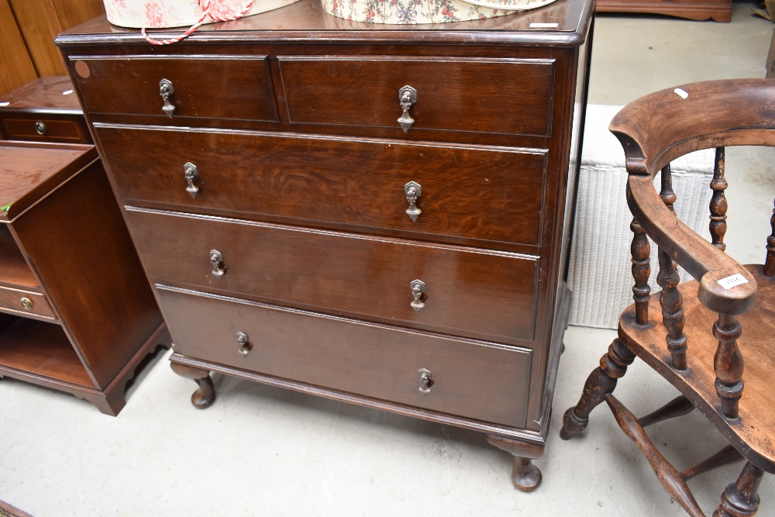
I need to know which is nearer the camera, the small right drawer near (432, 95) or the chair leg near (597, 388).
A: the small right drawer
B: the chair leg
A
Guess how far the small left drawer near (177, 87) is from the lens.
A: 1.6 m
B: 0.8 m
A
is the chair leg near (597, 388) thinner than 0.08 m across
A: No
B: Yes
B
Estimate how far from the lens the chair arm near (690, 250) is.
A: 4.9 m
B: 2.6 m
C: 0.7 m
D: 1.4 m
D
